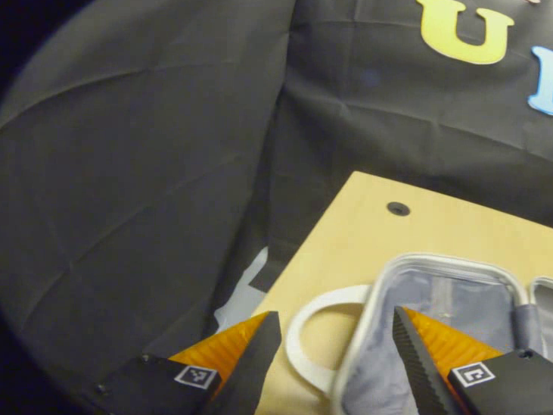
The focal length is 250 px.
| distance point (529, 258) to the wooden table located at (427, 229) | 31 cm |
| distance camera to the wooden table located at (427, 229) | 46 cm |
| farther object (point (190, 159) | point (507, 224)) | Point (190, 159) |
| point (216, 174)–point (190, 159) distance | 14 cm |
